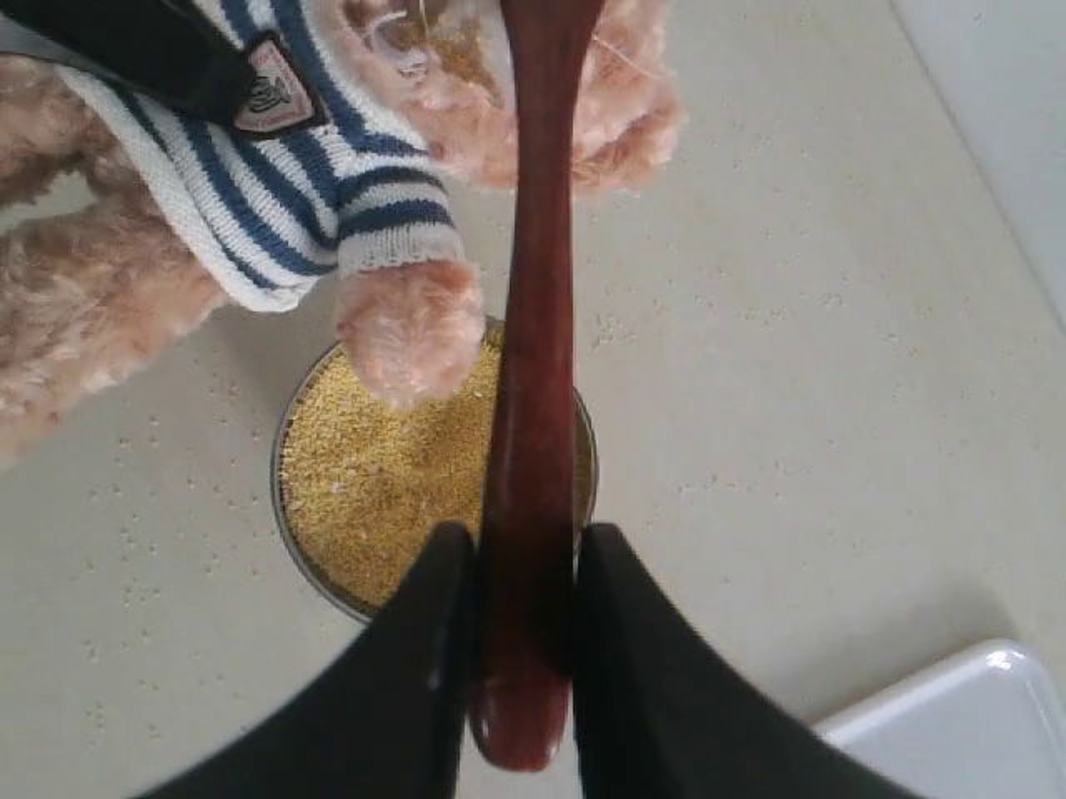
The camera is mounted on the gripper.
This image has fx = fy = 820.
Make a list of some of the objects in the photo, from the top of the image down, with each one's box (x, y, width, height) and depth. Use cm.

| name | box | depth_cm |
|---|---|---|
| white plastic tray | [894, 0, 172, 323] | 48.5 |
| round gold lid | [271, 320, 327, 301] | 35.7 |
| white plastic tray | [818, 641, 248, 158] | 45.3 |

